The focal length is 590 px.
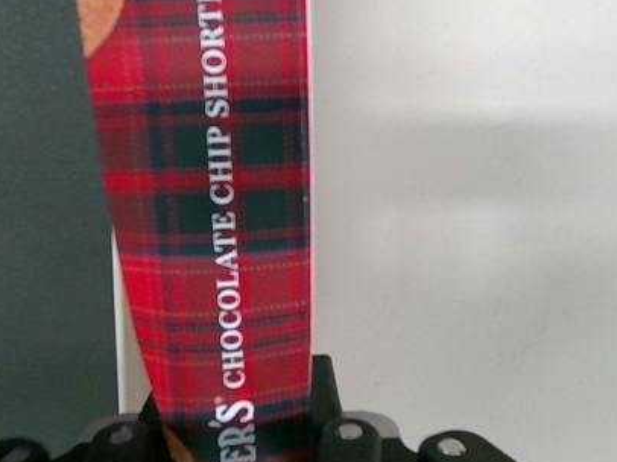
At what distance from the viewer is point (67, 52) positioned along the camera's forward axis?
0.189 metres

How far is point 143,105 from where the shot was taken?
10.7 cm

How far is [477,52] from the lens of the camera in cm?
20.5

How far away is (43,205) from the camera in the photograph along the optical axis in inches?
8.05

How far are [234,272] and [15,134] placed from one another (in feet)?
0.390

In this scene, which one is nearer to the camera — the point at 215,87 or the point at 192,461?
the point at 215,87

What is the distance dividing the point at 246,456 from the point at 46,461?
43 mm

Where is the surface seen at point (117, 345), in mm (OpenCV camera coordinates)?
(-73, 44, 226)

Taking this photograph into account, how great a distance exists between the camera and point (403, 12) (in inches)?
7.83

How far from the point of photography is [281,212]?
118 mm

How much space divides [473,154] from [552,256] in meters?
0.054

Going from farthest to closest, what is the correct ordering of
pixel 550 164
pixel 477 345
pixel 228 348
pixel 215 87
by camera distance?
1. pixel 477 345
2. pixel 550 164
3. pixel 228 348
4. pixel 215 87

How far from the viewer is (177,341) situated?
0.416 ft

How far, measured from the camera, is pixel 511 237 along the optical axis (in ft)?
0.750

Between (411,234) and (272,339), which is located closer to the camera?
(272,339)

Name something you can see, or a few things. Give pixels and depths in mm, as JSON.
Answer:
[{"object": "red cookie box", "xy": [204, 164], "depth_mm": 113}]

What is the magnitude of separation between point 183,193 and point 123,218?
13mm

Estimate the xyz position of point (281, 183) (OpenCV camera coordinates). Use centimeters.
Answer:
(-0.5, -1.0, 11.6)
